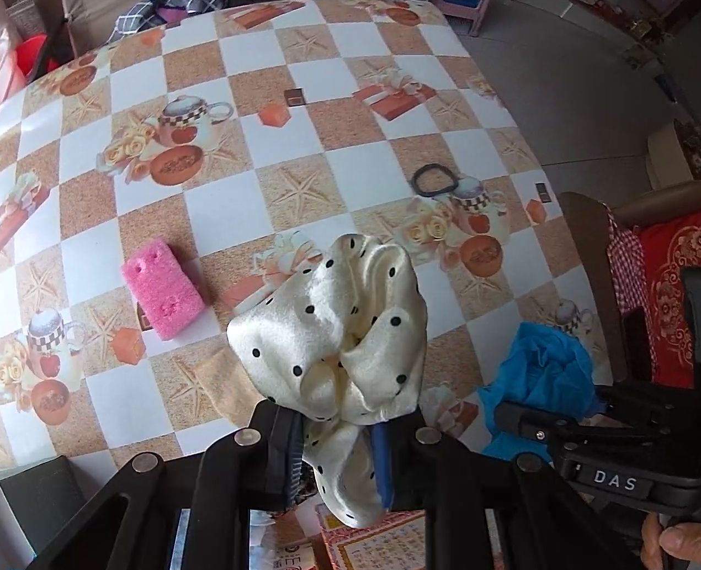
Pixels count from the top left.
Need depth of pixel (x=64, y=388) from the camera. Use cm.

20.2

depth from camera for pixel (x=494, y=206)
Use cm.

32.8

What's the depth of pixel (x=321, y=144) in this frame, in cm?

29.7

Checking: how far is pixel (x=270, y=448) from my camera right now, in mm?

75

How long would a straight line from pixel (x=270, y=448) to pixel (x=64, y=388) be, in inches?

10.3

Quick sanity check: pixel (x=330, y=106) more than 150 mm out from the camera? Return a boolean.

true

